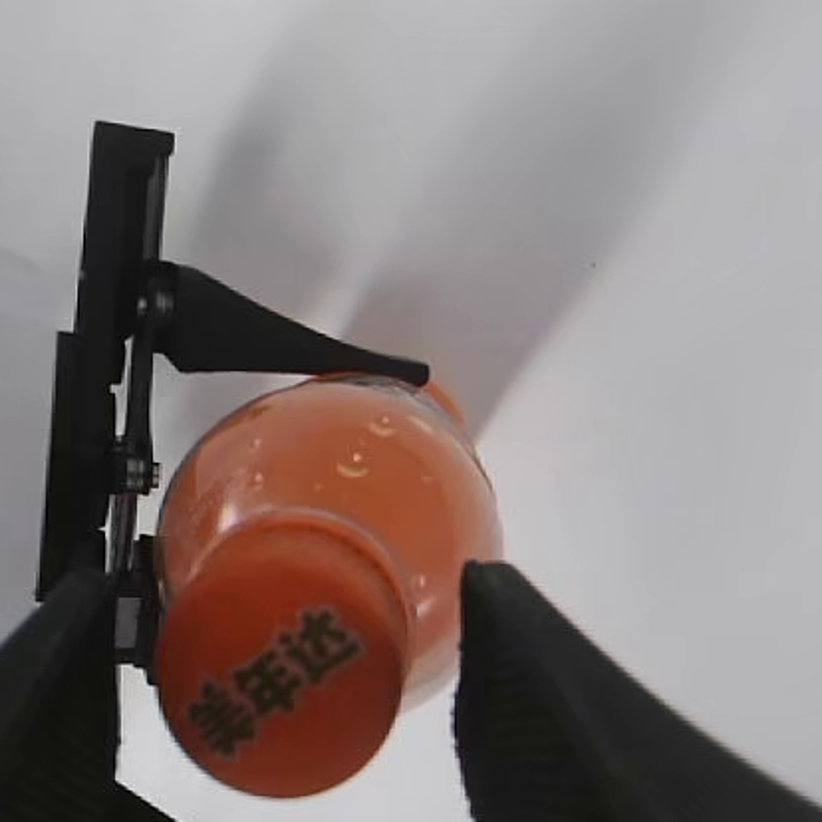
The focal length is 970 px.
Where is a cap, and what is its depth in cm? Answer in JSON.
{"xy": [282, 650], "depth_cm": 11.0}
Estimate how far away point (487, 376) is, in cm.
33.4
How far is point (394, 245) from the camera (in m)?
0.334
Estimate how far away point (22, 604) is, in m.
0.162
